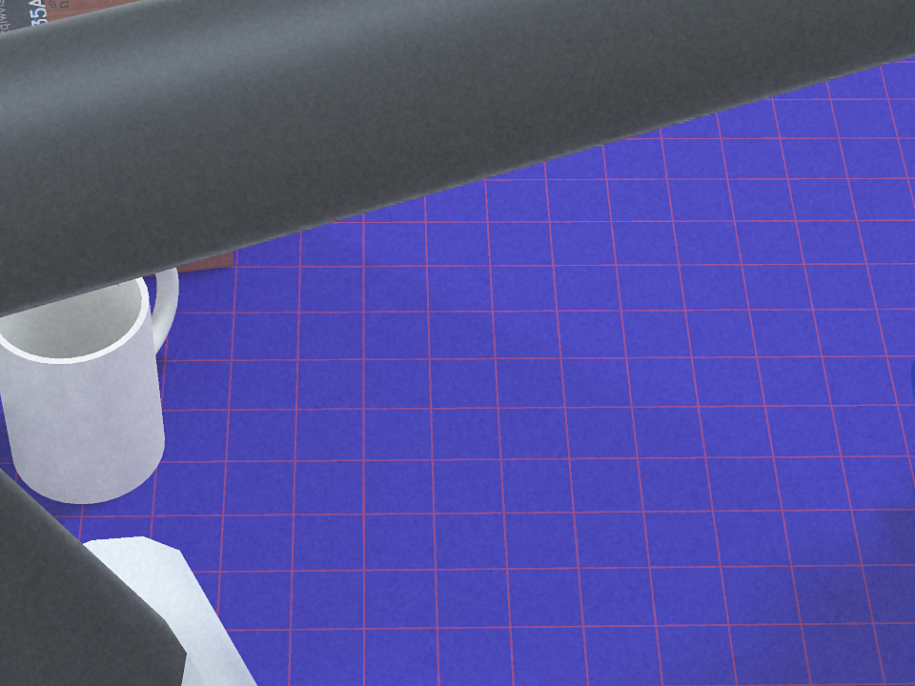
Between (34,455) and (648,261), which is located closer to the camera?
(34,455)

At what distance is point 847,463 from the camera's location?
39.95 inches

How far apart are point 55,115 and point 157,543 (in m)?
0.278

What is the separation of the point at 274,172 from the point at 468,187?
56.4 centimetres

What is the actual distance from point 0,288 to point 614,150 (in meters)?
0.638

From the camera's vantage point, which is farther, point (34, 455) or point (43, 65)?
point (34, 455)

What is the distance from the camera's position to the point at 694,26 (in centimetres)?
62.0

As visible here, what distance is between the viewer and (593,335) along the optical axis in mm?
1066

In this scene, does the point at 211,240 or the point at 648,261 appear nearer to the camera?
the point at 211,240

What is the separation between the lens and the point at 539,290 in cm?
108.6

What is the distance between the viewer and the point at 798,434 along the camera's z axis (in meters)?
1.026

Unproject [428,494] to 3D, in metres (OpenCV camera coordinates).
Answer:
(-0.013, 0.068, 0.996)

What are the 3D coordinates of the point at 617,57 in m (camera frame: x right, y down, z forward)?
(0.044, -0.078, 0.612)

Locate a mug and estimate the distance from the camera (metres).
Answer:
(90, 399), 0.940 metres

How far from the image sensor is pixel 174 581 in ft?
2.562

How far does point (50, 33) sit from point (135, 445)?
0.431 m

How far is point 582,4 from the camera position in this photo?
1.987 feet

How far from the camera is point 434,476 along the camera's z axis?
1004 millimetres
